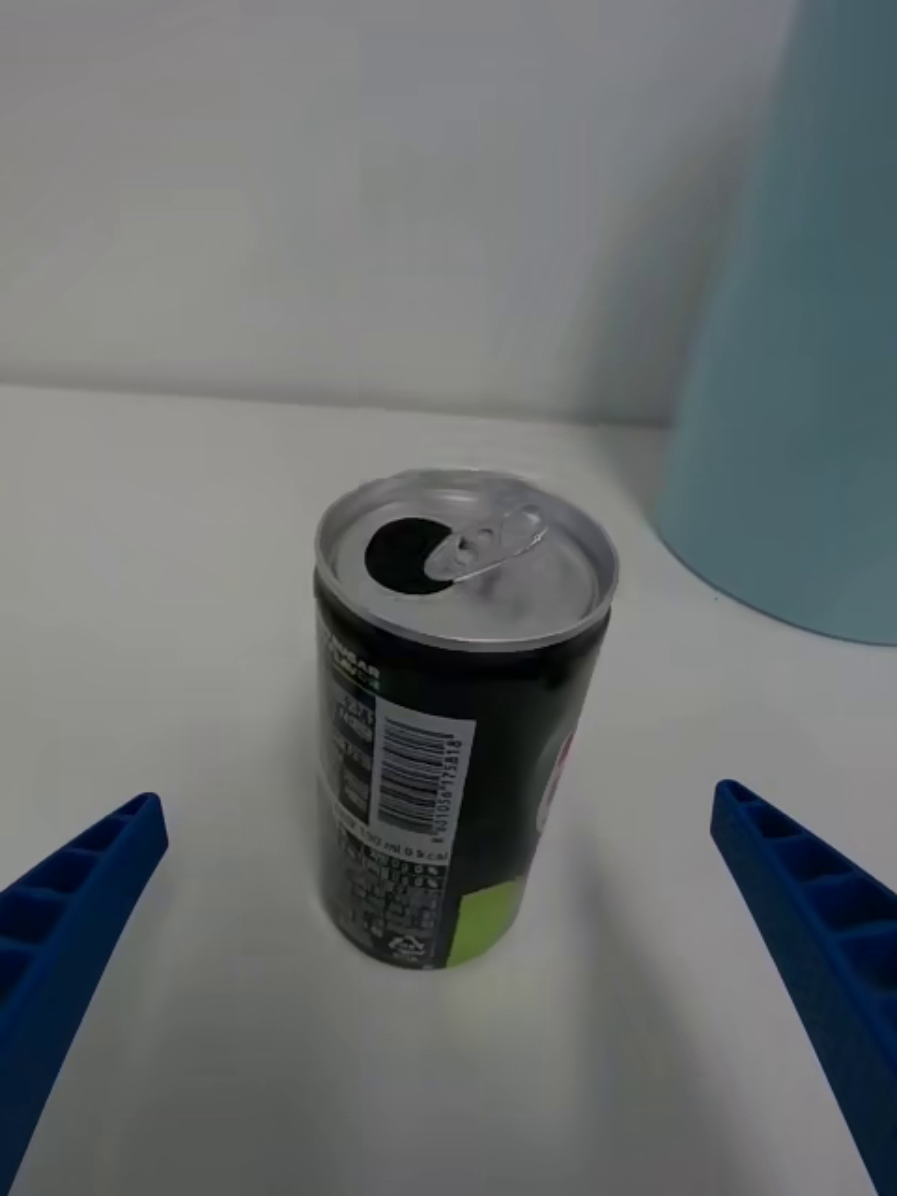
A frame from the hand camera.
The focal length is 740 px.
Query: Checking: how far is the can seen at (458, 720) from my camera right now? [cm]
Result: Approximately 11.6 cm.
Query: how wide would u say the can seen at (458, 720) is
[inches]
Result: Approximately 1.9 in.
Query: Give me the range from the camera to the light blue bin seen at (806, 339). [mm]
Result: Approximately 240 mm.
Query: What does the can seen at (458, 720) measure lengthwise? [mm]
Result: Approximately 111 mm.
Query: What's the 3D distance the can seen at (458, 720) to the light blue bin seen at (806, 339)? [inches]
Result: Approximately 7.8 in.
